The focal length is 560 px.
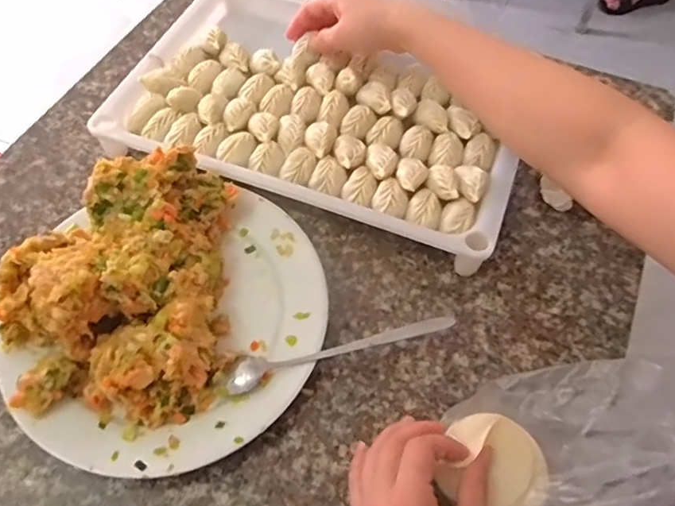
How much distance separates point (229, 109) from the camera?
52.3 centimetres

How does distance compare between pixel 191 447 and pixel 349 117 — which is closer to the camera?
pixel 191 447

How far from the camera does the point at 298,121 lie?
0.523 metres

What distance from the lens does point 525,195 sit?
20.95 inches

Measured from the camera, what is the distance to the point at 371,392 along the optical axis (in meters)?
0.431

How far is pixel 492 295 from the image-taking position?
47.6cm

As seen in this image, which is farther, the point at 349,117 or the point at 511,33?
the point at 511,33

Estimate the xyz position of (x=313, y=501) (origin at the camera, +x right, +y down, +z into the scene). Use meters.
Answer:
(-0.017, 0.173, 0.391)

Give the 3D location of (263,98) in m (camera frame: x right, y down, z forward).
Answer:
(-0.072, -0.152, 0.547)

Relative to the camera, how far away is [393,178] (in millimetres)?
490

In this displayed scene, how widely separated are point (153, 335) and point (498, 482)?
0.252 metres

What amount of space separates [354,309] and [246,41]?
1.249 ft

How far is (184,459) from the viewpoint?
382mm

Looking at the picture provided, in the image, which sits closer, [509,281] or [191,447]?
[191,447]

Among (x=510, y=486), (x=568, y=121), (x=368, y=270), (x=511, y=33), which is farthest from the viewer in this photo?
(x=511, y=33)

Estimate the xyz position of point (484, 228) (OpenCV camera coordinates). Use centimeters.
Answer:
(12.1, -2.0, 46.3)

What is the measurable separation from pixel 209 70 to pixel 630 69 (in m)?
1.696

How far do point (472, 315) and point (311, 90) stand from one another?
0.263 metres

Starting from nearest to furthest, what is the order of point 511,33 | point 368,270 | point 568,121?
point 568,121 → point 368,270 → point 511,33

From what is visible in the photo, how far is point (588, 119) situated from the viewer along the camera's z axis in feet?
1.288

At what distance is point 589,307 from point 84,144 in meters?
0.496

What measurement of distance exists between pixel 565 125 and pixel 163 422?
35.7 cm

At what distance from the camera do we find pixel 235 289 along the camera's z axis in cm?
46.7
